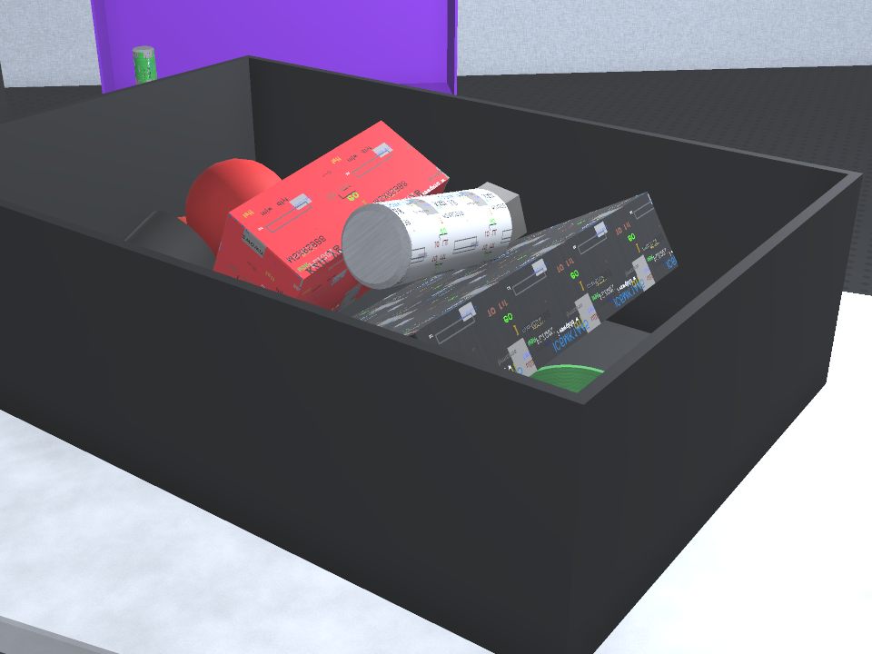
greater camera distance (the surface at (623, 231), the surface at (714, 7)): the surface at (714, 7)
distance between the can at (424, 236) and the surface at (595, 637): 25.6 cm
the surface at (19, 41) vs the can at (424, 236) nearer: the can at (424, 236)
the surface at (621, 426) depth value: 56.6 cm
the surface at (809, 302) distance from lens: 78.7 cm
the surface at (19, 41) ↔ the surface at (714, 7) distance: 253.5 cm
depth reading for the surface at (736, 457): 74.1 cm
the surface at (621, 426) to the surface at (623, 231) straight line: 24.5 cm
